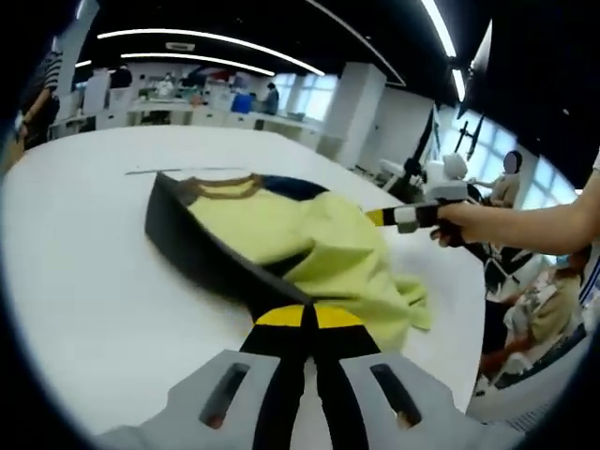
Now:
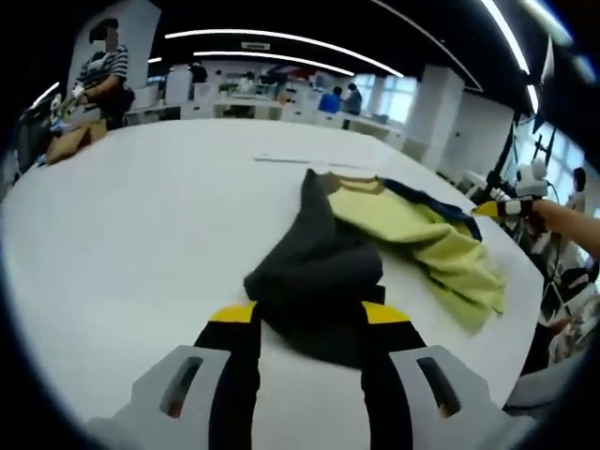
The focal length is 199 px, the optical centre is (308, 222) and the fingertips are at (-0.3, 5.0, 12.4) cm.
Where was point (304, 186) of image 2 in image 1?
[151, 198]
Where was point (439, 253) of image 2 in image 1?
[306, 275]
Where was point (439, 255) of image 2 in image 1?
[307, 277]
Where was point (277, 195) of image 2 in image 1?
[134, 210]
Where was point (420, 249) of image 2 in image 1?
[285, 272]
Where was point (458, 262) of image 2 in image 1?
[338, 284]
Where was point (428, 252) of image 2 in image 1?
[293, 275]
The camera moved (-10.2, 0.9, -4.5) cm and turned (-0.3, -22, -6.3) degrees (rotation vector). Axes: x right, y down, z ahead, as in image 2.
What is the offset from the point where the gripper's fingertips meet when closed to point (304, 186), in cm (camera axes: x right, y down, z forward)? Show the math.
Same point in image 1: (151, 198)
Lens distortion: too large to triangulate
Depth by eye ≈ 31.2 cm
Right of the camera ≈ -0.6 cm
Down from the camera ≈ -5.8 cm
Offset = (right, down, depth) − fingertips = (-0.6, -5.8, 31.2) − (-0.3, 5.0, 12.4) = (-0.3, -10.8, 18.8) cm
Is that point where the fingertips would close? no
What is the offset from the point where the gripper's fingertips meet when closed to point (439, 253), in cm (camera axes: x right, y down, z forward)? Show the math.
Same point in image 1: (306, 275)
Lens distortion: too large to triangulate
Depth by eye ≈ 19.9 cm
Right of the camera ≈ 15.7 cm
Down from the camera ≈ 3.7 cm
Offset = (right, down, depth) − fingertips = (15.7, 3.7, 19.9) − (-0.3, 5.0, 12.4) = (16.0, -1.3, 7.5) cm
Is that point where the fingertips would close? no
